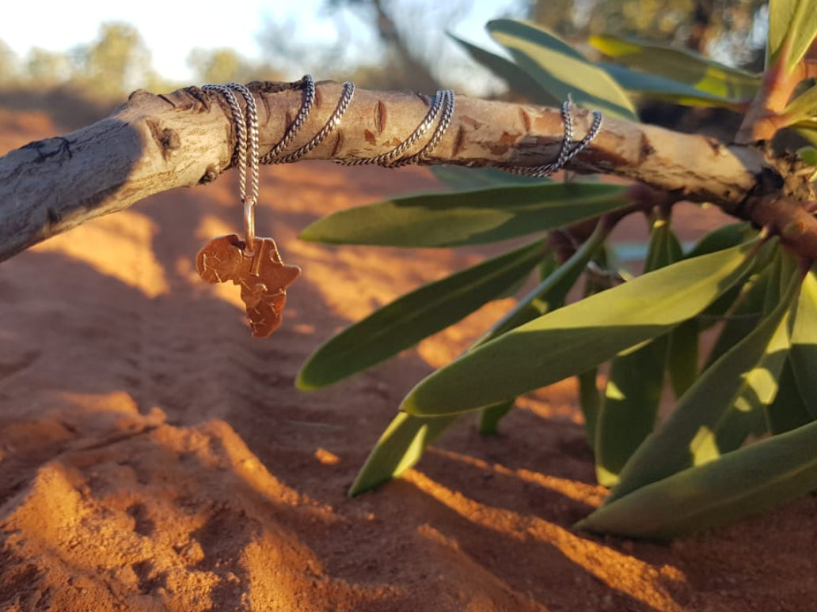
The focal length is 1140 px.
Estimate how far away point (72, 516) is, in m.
0.299
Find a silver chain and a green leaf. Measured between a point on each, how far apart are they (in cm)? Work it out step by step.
Silver chain: pixel (383, 160), depth: about 25.7 cm
Green leaf: pixel (579, 336), depth: about 27.9 cm
Gap across the image: about 6.3 cm
Depth gap = 27.9 - 25.7 = 2.2 cm
Total distance = sqrt(gap across the image^2 + depth gap^2) = sqrt(6.3^2 + 2.2^2) = 6.7 cm
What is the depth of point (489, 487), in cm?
35.1
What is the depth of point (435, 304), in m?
0.338
